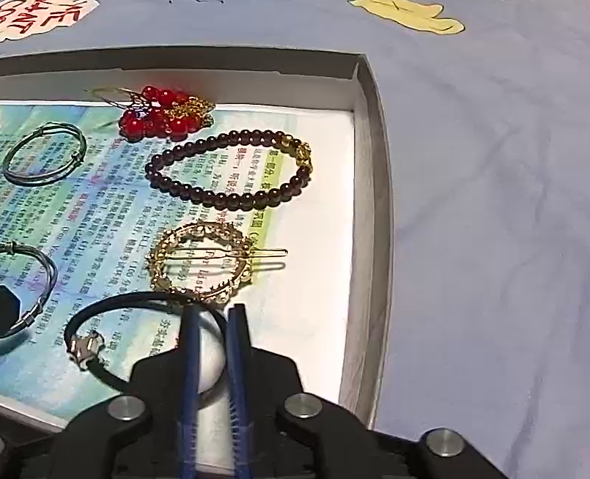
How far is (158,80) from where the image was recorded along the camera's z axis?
0.23 m

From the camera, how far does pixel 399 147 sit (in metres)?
0.22

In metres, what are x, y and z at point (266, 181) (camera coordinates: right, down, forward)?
(-0.012, -0.025, 0.196)

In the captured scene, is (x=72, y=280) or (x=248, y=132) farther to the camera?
(x=248, y=132)

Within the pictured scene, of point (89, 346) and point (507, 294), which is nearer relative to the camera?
point (89, 346)

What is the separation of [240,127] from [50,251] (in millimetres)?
111

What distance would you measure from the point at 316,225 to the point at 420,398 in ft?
0.26

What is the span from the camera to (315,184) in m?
0.20

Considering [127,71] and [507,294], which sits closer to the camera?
[507,294]

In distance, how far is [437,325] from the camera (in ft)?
0.50

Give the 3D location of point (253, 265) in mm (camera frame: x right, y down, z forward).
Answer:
(-15, 10, 165)

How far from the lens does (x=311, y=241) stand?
0.570ft

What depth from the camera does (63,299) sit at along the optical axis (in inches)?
5.98

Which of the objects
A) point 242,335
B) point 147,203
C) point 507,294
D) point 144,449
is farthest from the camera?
point 147,203

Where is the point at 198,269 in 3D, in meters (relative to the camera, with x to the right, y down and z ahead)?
(-0.035, 0.011, 0.164)

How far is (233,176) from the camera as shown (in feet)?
0.65

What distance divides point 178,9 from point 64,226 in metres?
0.25

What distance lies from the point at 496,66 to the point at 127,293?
28.7 cm

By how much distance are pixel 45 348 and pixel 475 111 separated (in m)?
0.25

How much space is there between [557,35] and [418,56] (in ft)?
0.64

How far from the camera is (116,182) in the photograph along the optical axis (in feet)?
0.64

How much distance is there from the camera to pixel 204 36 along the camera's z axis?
29.9 cm

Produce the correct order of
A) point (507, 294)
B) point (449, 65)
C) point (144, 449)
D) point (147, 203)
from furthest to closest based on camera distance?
point (449, 65)
point (147, 203)
point (507, 294)
point (144, 449)
